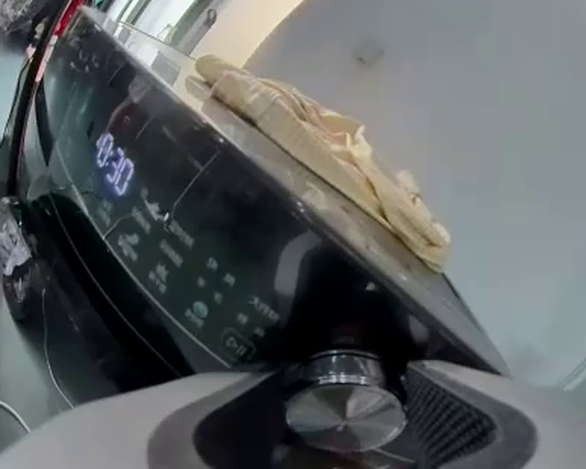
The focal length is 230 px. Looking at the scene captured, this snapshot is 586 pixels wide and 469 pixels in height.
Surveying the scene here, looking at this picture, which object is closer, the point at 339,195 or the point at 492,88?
the point at 339,195

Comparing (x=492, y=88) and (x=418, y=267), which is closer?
(x=418, y=267)

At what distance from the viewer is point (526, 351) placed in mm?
635

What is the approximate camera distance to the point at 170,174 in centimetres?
10.9

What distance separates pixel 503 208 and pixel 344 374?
924 millimetres

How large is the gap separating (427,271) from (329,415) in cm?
16.8

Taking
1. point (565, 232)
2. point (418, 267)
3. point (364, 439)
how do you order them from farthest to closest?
point (565, 232) → point (418, 267) → point (364, 439)

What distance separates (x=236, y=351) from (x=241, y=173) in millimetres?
95

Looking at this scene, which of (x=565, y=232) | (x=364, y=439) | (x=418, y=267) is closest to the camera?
(x=364, y=439)

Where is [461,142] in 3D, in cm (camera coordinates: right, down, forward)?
(57.4, -34.4, 64.1)

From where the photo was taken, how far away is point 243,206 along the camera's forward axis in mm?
101

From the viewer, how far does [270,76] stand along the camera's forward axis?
851mm

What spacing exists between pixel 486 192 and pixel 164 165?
3.030 ft

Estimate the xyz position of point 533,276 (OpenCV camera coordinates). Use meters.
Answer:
(0.963, 0.160, 0.593)

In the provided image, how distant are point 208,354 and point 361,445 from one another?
0.099 meters

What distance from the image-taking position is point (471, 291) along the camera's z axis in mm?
707

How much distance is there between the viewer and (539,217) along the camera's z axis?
21.84 inches

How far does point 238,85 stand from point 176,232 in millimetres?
128

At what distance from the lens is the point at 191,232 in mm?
109

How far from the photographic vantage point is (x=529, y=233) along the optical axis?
582 mm

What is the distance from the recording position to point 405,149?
2.369 feet

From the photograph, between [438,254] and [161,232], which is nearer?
[161,232]

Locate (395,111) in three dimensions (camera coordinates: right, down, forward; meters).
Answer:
(0.345, -0.453, 0.710)
